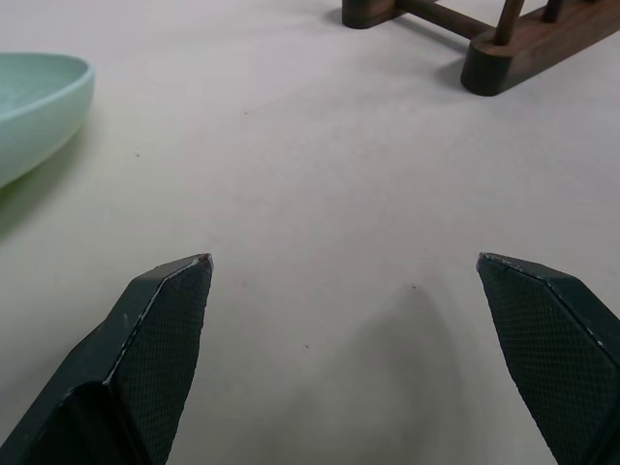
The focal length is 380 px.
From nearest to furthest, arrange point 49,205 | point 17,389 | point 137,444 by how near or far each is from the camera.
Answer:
point 137,444 < point 17,389 < point 49,205

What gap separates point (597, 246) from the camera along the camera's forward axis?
12.5 cm

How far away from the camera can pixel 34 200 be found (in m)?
0.148

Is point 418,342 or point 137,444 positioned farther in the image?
point 418,342

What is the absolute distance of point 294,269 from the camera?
12.4cm

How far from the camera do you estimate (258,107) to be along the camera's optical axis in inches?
7.37

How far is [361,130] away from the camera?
0.566 feet

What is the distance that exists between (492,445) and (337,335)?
0.045m

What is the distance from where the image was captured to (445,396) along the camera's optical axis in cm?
9.6

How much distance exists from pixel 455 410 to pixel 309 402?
36 millimetres

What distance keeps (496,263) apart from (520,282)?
0.034ft

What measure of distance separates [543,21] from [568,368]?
20.5 centimetres

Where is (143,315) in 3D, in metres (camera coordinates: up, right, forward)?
(-0.014, -0.029, 0.066)

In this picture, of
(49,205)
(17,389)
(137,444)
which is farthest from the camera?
(49,205)

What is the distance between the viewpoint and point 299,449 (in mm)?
90

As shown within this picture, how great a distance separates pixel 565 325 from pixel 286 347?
0.067 metres

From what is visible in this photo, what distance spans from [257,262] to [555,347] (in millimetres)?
85

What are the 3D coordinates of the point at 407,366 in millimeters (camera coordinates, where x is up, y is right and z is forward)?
(-35, 26, 102)

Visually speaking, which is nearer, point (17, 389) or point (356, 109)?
point (17, 389)

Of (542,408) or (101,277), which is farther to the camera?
(101,277)

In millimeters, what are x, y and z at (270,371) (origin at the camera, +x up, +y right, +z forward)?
(-36, -10, 102)

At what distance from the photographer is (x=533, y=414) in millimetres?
76

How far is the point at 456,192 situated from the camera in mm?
145
